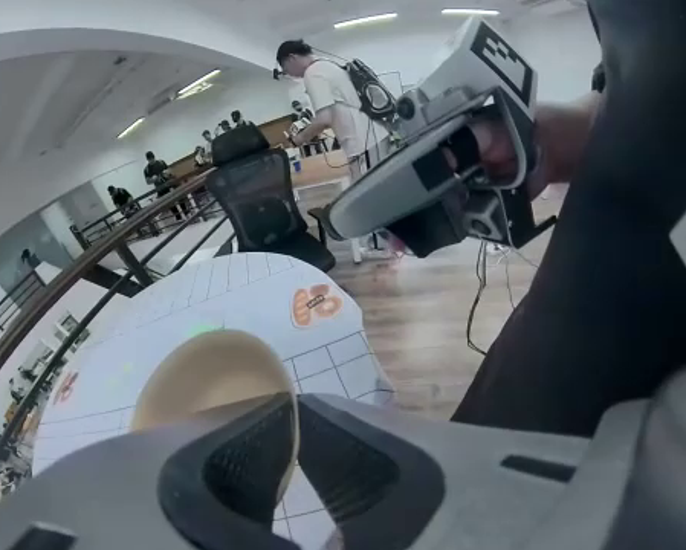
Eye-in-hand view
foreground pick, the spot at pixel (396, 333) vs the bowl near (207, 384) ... The bowl near (207, 384).
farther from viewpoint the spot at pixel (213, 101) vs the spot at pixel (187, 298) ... The spot at pixel (213, 101).
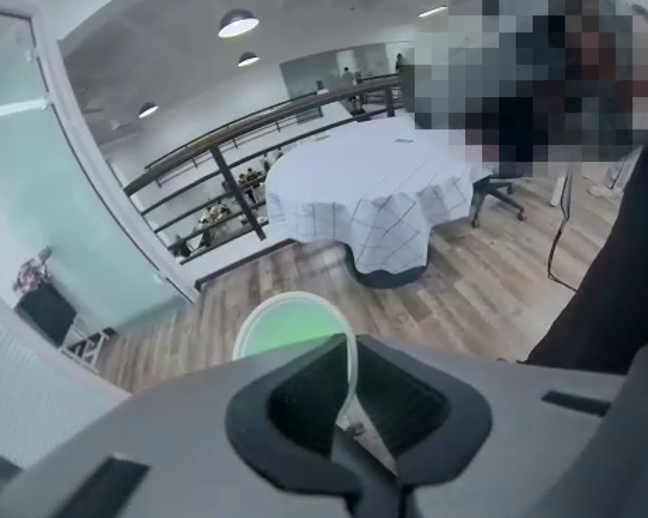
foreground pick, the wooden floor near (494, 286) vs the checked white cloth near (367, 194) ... The checked white cloth.
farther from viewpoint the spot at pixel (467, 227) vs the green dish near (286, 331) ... The spot at pixel (467, 227).
